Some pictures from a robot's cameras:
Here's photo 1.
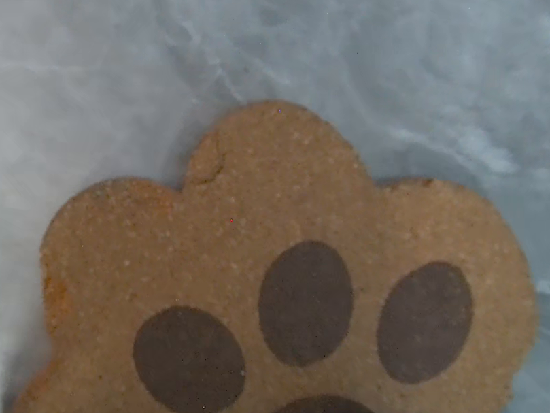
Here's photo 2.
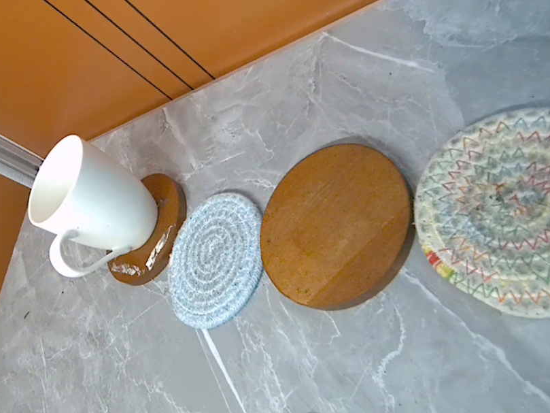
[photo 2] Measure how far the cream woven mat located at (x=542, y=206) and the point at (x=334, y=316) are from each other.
In the real scene, the cream woven mat located at (x=542, y=206) and the point at (x=334, y=316) are separated by 12.5 cm, point to point.
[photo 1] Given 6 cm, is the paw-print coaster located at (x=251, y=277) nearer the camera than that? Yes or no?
no
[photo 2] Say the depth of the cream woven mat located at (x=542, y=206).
The cream woven mat located at (x=542, y=206) lies at roughly 26.3 cm from the camera.
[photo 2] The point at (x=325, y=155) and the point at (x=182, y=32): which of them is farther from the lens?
From the camera's viewpoint, the farther of the point at (x=325, y=155) and the point at (x=182, y=32) is the point at (x=182, y=32).
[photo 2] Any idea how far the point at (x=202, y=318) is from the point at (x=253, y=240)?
The point at (x=253, y=240) lies at a distance from the point at (x=202, y=318) of about 7.0 cm.
